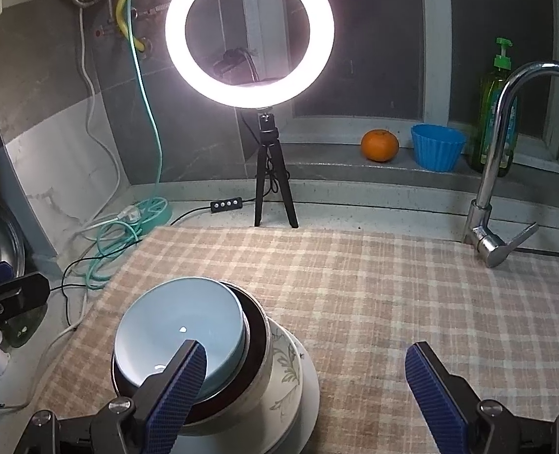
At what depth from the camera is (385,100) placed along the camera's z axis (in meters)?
0.602

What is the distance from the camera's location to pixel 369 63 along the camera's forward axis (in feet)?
1.854

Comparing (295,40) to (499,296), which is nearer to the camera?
(499,296)

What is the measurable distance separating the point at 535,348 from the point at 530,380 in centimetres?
4.8

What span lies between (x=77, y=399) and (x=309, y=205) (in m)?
0.543

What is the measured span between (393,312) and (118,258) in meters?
0.528

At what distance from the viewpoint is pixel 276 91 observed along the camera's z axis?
43.5 centimetres

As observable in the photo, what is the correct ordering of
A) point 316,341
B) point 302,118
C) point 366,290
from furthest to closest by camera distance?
1. point 302,118
2. point 366,290
3. point 316,341

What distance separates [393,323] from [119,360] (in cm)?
29.1

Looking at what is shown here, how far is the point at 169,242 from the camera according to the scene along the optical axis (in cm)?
52.6

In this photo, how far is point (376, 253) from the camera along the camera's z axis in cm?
43.2

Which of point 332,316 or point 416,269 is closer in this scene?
point 332,316

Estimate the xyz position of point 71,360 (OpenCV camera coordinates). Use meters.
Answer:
(-0.310, 0.179, 0.332)

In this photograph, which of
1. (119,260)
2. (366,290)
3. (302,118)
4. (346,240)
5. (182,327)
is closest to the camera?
(182,327)

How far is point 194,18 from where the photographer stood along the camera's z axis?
41.5 centimetres

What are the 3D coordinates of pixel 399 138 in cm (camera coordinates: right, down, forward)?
(26.4, -20.4, 62.2)

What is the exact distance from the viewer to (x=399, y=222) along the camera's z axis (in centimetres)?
54.3

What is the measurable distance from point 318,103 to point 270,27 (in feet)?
0.693

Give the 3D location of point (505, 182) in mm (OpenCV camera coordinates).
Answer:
(447, -105, 481)

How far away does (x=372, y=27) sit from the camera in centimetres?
51.9

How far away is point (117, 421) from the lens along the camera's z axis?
6.1cm

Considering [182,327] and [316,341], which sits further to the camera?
[316,341]

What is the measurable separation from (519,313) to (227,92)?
21.21 inches
